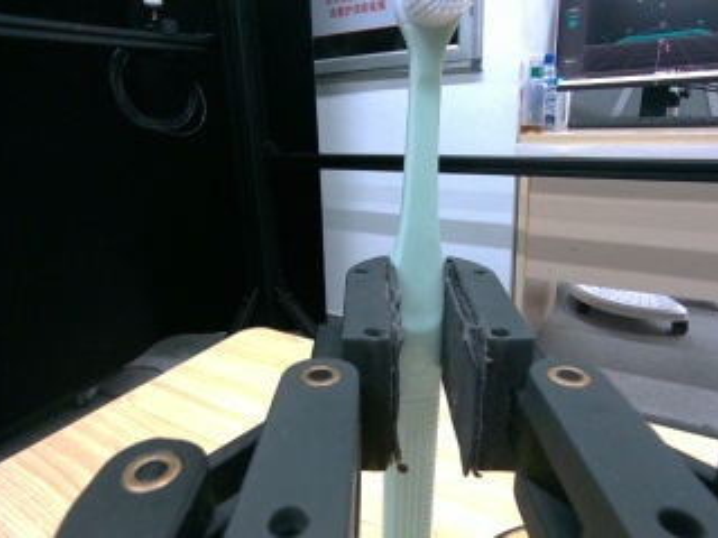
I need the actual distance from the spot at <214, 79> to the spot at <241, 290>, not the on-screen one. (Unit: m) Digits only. 0.66
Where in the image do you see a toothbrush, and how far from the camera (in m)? <418, 169>, 0.10m
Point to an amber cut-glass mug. No amber cut-glass mug in this image.
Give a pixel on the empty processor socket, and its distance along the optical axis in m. Can't see any empty processor socket.
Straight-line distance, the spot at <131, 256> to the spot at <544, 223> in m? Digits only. 1.15
